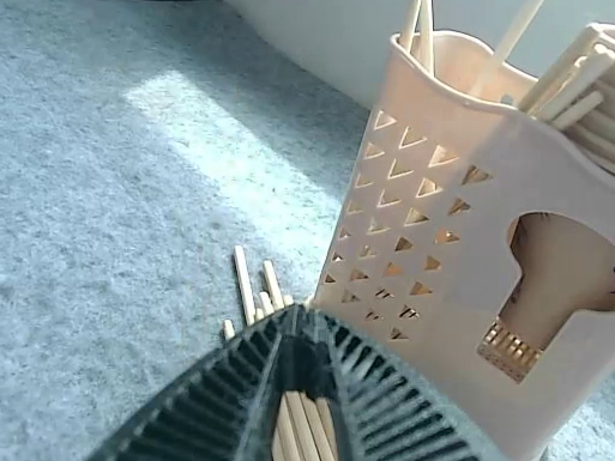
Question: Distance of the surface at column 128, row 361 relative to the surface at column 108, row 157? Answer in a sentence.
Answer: It's about 18.0 cm.

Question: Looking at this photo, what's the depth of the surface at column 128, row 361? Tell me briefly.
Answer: 25.6 cm.

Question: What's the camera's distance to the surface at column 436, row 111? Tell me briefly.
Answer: Approximately 20.9 cm.

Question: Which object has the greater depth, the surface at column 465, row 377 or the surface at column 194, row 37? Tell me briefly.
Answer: Looks like the surface at column 194, row 37.

